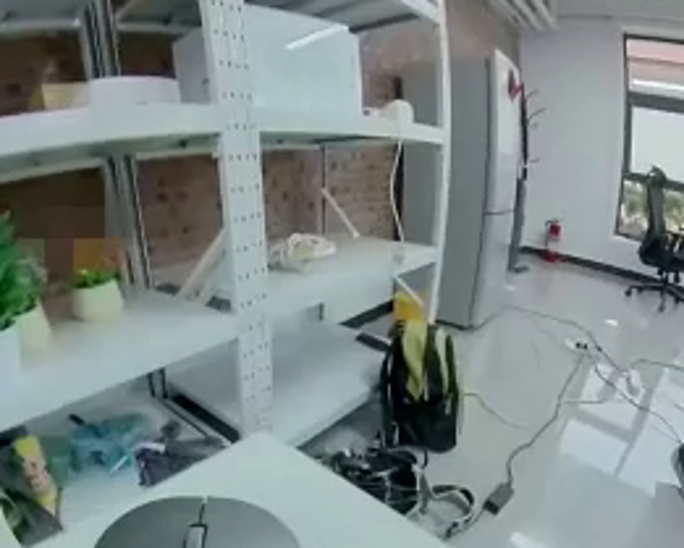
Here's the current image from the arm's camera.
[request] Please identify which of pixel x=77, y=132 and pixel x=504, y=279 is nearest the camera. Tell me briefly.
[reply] Closer: pixel x=77, y=132
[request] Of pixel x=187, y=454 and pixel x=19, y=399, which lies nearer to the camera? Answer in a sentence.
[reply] Pixel x=19, y=399 is nearer.
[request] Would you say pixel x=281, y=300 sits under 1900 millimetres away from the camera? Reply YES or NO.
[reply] YES.
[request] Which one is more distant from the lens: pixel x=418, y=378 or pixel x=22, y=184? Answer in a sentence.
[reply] Pixel x=418, y=378 is deeper.
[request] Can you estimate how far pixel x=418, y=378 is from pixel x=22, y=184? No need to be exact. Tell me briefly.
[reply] approx 1427 millimetres
